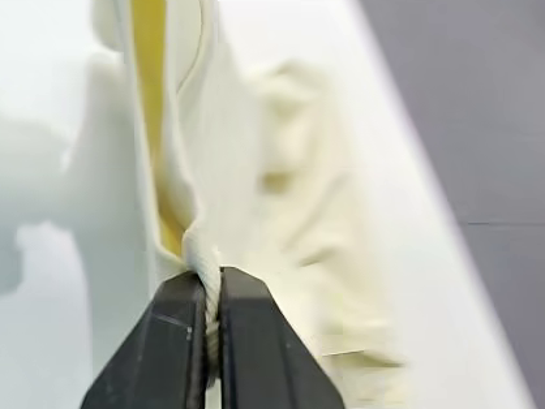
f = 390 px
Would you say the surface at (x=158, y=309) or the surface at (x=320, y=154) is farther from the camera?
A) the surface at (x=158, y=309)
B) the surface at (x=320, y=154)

B

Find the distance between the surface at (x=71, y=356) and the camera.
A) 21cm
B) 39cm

A

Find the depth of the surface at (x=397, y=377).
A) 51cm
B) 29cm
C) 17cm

B

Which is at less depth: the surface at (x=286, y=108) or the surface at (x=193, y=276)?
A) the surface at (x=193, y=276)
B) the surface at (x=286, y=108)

A

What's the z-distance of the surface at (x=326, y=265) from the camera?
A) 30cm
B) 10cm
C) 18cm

A

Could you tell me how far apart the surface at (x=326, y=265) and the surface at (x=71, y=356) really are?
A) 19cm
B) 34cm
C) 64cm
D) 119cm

A

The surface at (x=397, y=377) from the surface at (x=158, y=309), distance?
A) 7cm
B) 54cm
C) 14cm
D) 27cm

D

